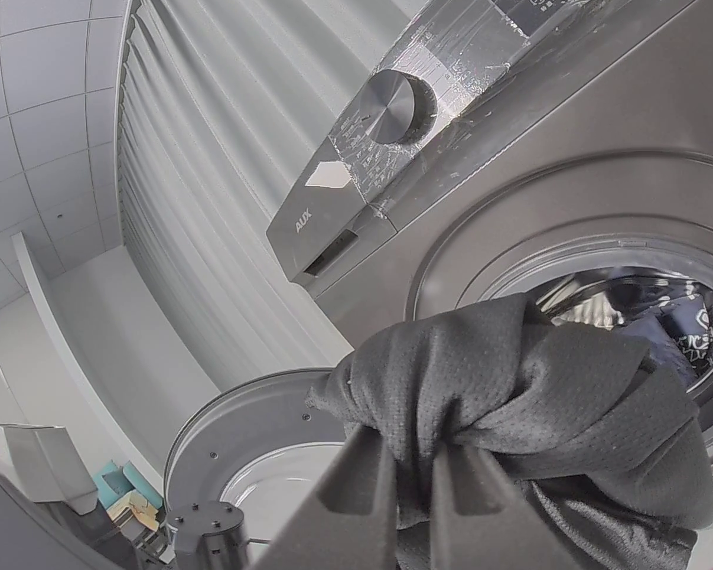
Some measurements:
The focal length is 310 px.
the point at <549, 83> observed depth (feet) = 0.5
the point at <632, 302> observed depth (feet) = 1.5
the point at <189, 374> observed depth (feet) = 12.0
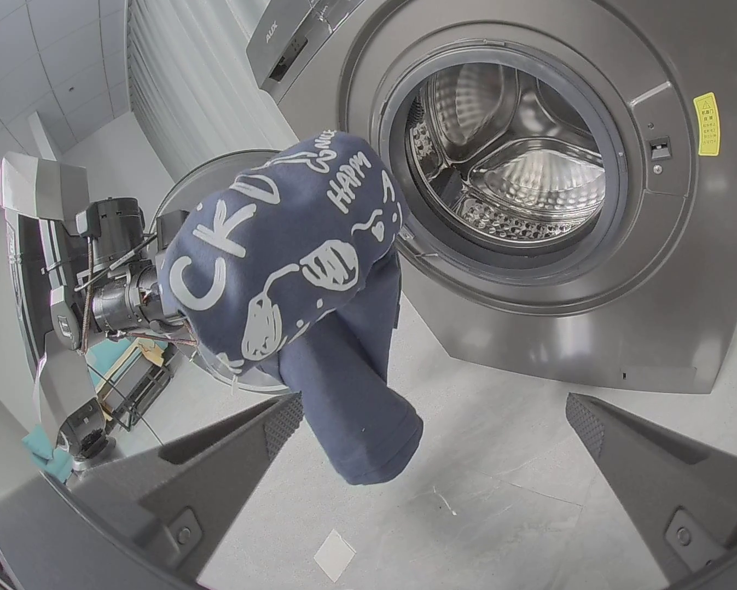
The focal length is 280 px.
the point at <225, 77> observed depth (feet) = 4.0
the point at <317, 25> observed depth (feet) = 0.8
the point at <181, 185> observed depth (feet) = 1.3
